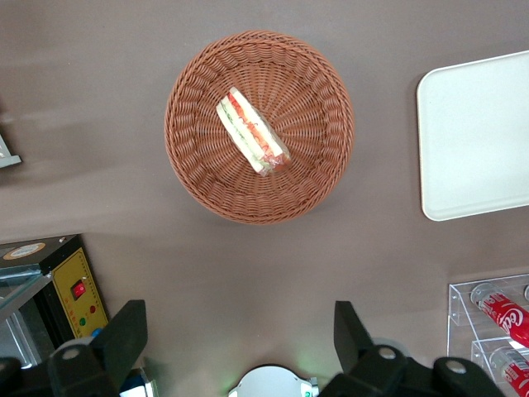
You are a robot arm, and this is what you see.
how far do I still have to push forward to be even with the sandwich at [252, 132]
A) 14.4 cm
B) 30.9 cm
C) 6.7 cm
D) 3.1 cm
B
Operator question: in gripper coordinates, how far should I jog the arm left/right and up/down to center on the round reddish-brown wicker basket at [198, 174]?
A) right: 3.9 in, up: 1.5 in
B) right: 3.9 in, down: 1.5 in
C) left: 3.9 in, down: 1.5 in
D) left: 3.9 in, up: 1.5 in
D
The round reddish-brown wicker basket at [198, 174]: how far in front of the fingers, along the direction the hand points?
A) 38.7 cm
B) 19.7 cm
A
